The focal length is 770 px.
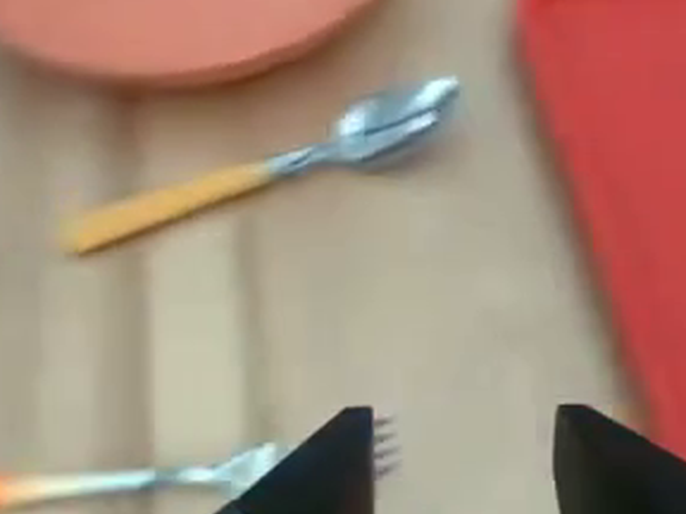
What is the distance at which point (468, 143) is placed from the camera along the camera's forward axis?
36.7 cm

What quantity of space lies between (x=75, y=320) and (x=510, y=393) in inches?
7.21

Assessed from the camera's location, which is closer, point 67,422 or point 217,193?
point 67,422

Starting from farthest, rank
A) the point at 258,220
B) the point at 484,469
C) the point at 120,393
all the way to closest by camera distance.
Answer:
the point at 258,220 → the point at 120,393 → the point at 484,469

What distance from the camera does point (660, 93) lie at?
0.374 m

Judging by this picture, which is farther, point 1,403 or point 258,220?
point 258,220

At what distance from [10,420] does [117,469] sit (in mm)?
50

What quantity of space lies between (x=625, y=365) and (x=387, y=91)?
174 millimetres

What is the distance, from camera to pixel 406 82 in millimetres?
389

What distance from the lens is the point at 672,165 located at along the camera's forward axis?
35.2 centimetres

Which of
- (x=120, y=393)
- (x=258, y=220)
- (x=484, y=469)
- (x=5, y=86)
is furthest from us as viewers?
(x=5, y=86)

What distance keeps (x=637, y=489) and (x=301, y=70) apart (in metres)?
0.345

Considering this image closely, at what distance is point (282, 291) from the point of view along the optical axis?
333 millimetres

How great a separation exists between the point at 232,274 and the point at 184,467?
85 mm

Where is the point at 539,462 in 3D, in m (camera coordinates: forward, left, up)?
(0.287, -0.074, -0.078)

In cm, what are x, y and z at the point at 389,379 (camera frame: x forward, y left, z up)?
(30.9, -1.9, -4.9)

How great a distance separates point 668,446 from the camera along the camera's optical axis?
0.908 ft

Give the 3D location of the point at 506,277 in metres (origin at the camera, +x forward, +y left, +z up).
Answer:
(0.330, -0.070, -0.009)

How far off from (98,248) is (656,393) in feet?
0.791

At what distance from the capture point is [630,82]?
1.241ft

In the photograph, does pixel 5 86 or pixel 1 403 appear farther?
pixel 5 86

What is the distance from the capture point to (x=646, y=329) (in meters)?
0.304

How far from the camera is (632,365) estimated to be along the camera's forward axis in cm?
29.9
